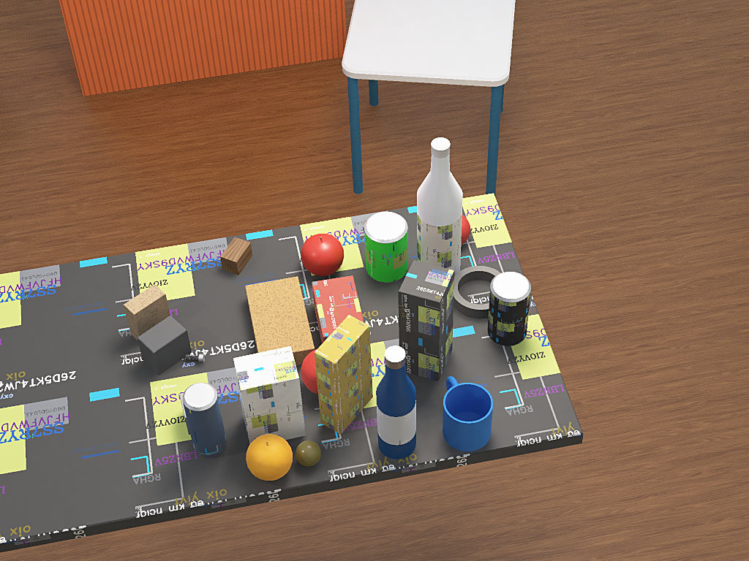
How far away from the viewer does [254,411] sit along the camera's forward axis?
201.2cm

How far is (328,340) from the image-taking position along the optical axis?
198.2 cm

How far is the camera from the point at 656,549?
300.1cm

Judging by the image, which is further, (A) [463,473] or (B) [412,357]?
(A) [463,473]

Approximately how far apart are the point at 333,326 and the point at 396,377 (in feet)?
0.867

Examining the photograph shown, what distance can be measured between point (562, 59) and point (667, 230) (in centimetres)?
77.7

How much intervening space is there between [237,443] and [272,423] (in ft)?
0.264

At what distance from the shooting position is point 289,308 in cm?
221.9

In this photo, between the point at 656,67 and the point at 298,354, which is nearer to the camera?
the point at 298,354

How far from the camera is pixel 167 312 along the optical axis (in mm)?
2223

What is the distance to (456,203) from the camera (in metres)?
2.159

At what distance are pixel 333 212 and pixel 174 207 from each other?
458 mm

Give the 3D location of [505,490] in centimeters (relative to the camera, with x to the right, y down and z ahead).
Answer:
(31.1, 49.8, 311.4)

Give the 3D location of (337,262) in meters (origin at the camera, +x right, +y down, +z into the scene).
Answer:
(-0.064, -0.031, 2.278)

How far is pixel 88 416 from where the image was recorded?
2.128 metres

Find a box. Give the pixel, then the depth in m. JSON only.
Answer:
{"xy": [271, 394], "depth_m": 1.989}

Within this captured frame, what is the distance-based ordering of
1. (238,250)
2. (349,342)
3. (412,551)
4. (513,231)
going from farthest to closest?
1. (513,231)
2. (412,551)
3. (238,250)
4. (349,342)

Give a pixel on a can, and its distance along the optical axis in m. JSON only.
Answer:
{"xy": [204, 419], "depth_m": 1.989}

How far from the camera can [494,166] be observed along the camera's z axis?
363.1cm
